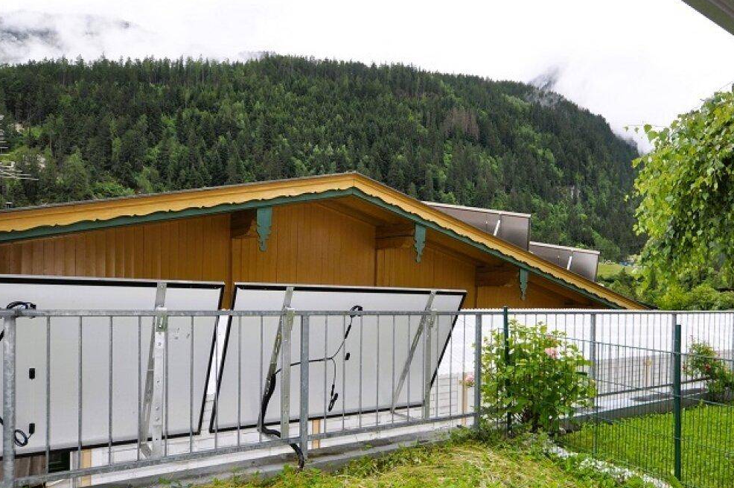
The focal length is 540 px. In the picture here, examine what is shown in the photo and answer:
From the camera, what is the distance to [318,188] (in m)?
6.43

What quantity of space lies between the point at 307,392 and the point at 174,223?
103 inches

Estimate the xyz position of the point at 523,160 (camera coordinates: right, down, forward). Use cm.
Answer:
(2143, -1106, 7295)

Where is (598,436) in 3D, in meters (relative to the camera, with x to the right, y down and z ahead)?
(2.68, 2.22, 5.80)

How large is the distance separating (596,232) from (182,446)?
62.3m

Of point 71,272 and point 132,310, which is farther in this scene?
point 71,272

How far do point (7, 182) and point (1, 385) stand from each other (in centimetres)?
5797

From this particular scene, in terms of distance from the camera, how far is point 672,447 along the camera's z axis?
17.2ft

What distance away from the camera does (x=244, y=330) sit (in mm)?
5434

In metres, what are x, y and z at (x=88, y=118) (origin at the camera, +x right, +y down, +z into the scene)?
(-30.64, -13.47, 67.18)

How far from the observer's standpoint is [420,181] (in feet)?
201

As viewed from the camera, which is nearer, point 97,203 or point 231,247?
point 97,203

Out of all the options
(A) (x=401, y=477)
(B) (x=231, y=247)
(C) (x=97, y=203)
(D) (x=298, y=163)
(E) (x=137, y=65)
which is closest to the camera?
(A) (x=401, y=477)

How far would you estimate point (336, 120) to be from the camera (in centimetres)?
6920

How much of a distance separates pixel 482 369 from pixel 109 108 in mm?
72709

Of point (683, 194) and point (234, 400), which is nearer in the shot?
point (683, 194)

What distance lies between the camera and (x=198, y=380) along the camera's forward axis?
5515 mm

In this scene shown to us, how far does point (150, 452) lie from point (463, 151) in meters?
67.3

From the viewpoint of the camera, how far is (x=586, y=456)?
16.0ft

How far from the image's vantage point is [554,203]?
66.2m

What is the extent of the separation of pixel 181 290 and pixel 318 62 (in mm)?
80051

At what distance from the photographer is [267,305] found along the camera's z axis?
568 cm

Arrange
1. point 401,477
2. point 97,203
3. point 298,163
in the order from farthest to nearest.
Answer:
point 298,163, point 97,203, point 401,477
